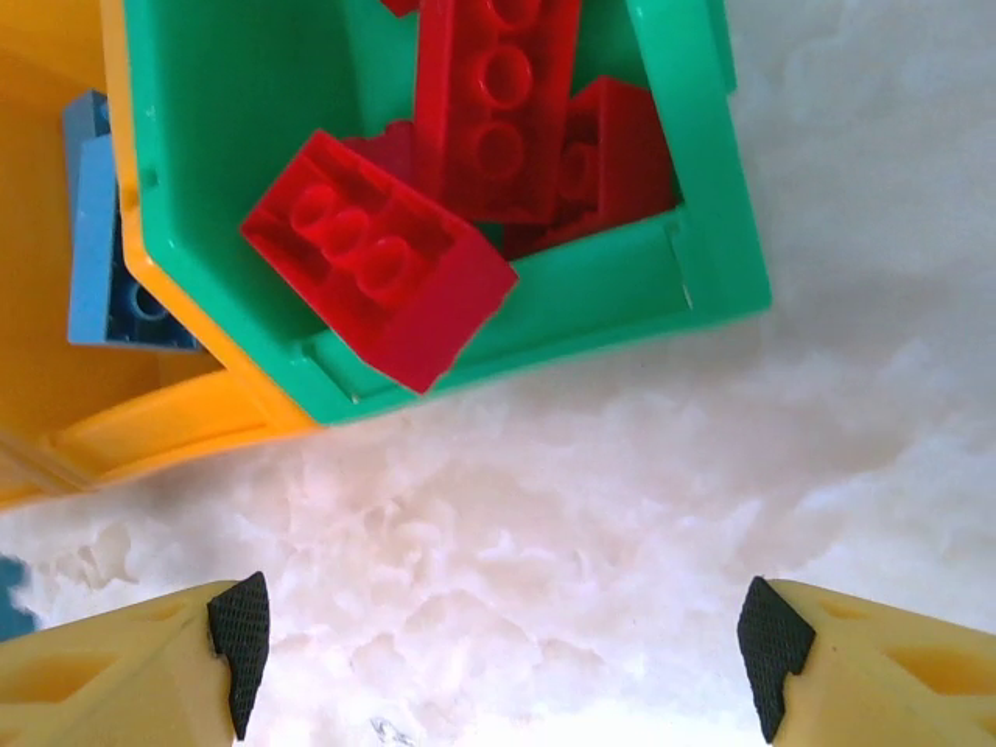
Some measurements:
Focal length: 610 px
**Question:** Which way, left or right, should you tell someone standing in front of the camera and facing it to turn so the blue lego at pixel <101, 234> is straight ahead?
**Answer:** right

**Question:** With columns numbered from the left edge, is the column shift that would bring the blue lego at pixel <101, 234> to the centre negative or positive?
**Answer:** positive

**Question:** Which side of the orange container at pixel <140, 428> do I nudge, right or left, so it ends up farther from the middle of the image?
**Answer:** right

